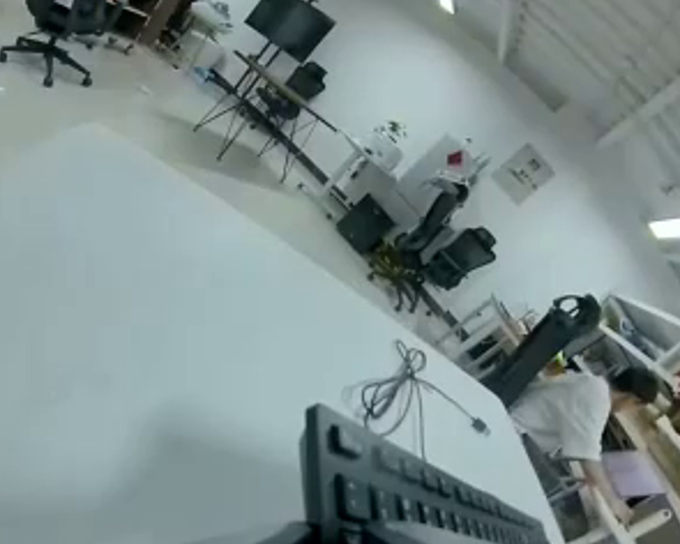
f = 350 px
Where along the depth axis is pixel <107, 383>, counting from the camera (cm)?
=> Depth: 17.8 cm.
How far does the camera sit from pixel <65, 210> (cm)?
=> 24.7 cm from the camera.
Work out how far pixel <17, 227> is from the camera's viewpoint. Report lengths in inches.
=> Its depth is about 8.0 in.
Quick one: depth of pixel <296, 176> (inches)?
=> 167.6 in or so.
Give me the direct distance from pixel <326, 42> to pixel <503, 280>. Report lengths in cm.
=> Around 393.9 cm, point to point.
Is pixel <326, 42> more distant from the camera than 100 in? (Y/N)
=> Y
